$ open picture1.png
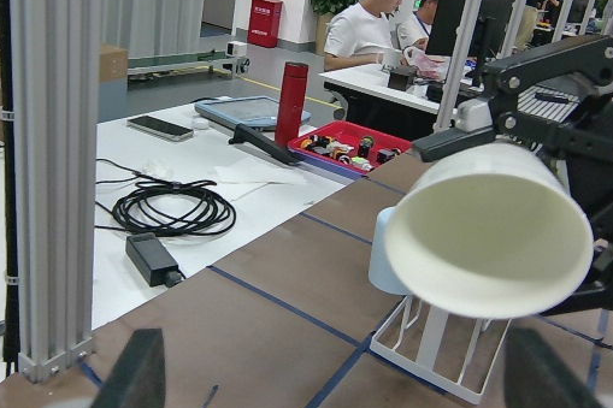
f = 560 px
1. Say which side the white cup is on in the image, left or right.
right
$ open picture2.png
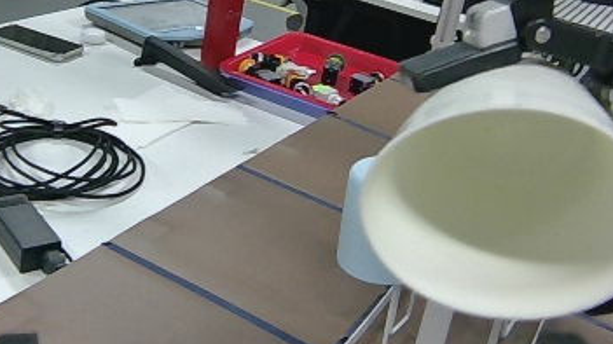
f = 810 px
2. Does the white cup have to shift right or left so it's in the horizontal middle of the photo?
left
